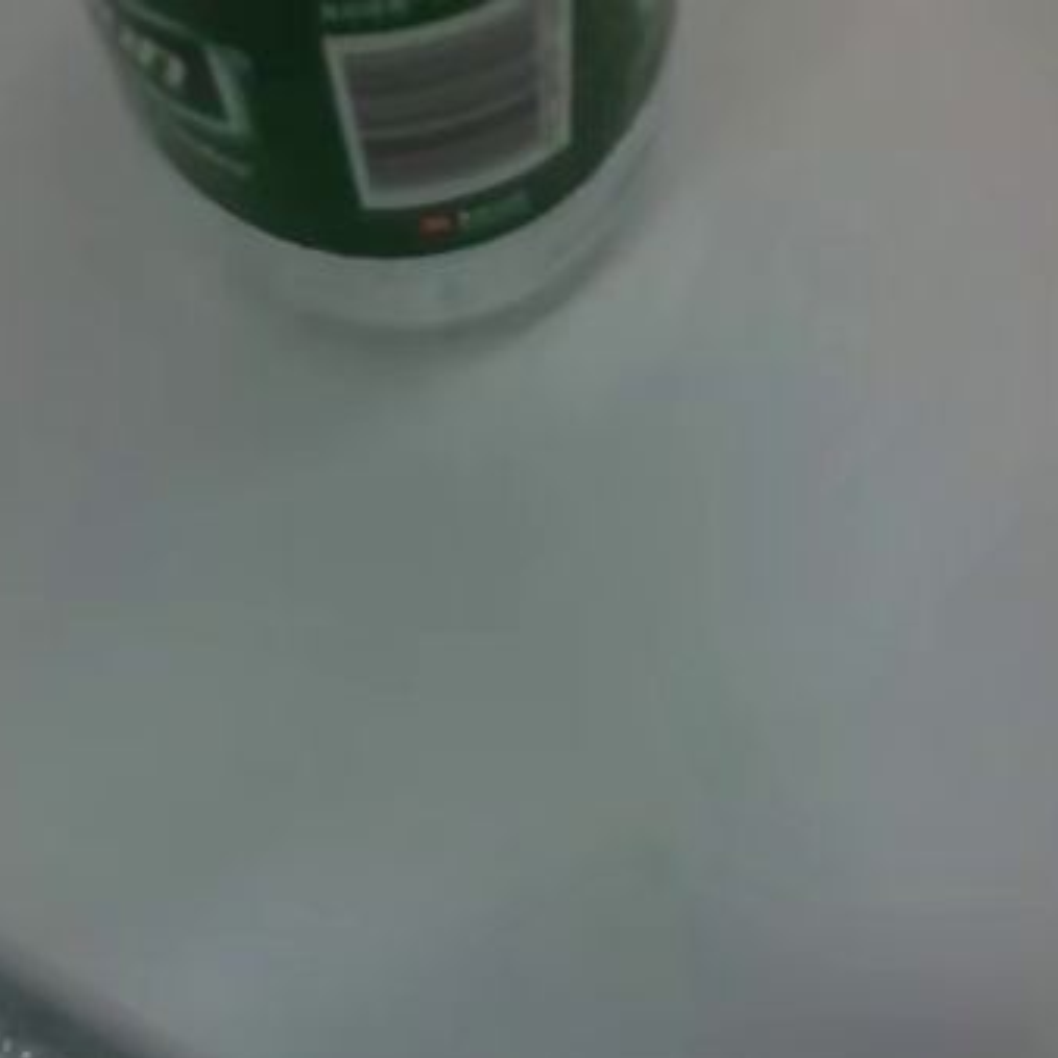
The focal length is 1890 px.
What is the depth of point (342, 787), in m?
0.21
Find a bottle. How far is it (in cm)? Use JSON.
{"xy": [414, 164], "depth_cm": 17.5}
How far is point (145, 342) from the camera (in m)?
0.22
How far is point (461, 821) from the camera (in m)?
0.21
